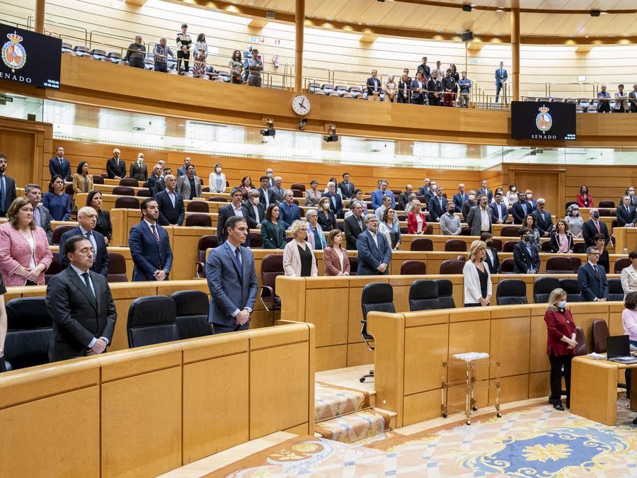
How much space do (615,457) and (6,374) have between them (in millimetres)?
4278

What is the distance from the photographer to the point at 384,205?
9756 mm

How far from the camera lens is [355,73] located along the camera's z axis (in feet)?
61.0

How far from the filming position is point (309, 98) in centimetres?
1451

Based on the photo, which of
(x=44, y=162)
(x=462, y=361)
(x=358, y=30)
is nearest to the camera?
(x=462, y=361)

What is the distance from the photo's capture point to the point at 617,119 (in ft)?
52.4

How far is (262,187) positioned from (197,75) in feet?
16.5

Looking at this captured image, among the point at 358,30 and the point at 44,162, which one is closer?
the point at 44,162

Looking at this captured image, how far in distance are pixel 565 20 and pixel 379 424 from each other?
16.4 metres

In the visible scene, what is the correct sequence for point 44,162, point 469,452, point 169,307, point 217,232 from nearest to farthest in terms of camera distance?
point 169,307
point 469,452
point 217,232
point 44,162

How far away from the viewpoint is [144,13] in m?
16.5

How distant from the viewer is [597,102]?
16250 mm

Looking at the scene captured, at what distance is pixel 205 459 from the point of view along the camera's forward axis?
3.40m

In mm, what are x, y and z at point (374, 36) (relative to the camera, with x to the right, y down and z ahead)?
(1656, -6033, 18918)

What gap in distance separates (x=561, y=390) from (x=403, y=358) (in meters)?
2.17

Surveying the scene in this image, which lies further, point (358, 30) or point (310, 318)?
point (358, 30)

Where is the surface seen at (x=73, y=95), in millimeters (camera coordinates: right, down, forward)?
(-4629, -2699, 11995)

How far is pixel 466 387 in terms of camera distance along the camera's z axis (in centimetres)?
565

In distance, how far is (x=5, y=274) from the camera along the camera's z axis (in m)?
4.19

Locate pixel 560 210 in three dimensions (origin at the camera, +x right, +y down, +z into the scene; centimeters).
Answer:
(644, -75, 1684)

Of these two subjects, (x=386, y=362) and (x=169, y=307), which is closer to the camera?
(x=169, y=307)

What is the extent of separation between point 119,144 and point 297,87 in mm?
4245

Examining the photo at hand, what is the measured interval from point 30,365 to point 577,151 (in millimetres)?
15626
